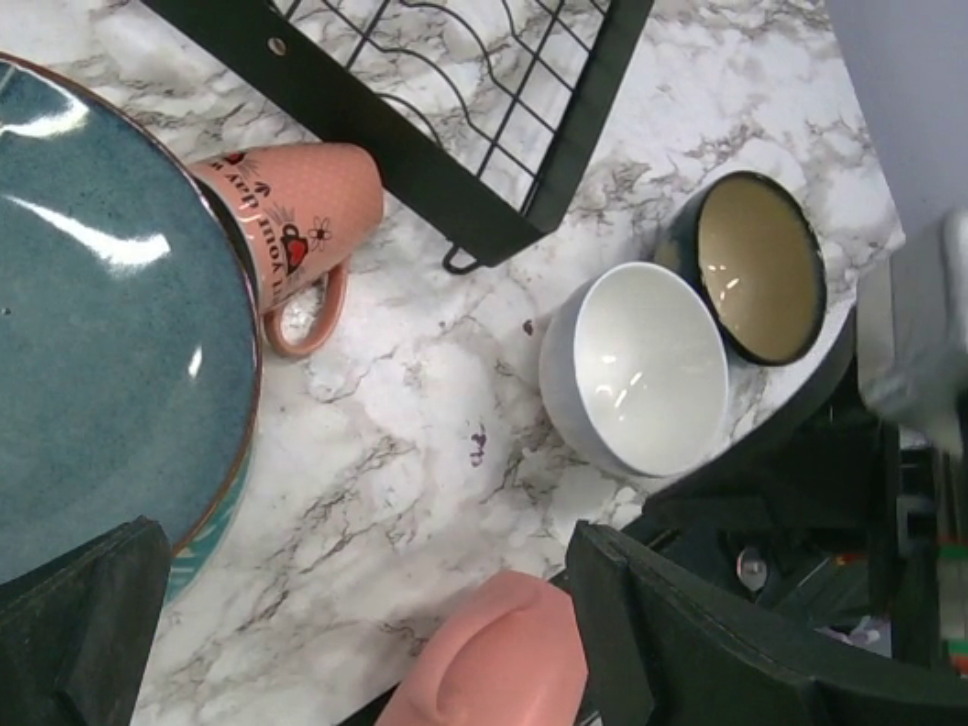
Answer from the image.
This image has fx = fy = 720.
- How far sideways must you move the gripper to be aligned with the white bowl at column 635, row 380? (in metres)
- Right: 0.155 metres.
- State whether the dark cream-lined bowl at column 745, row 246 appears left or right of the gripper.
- Right.
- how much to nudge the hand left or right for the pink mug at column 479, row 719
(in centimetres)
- Right: 4.2 centimetres.
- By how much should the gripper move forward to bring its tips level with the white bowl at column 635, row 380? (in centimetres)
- Roughly 24.1 centimetres.
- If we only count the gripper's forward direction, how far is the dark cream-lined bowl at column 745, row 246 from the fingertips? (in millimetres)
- Roughly 328 millimetres.
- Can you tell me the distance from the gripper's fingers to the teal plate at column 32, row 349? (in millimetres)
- Roughly 193 millimetres.
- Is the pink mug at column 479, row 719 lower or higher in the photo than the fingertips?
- Lower.
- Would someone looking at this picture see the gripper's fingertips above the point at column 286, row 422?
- No.
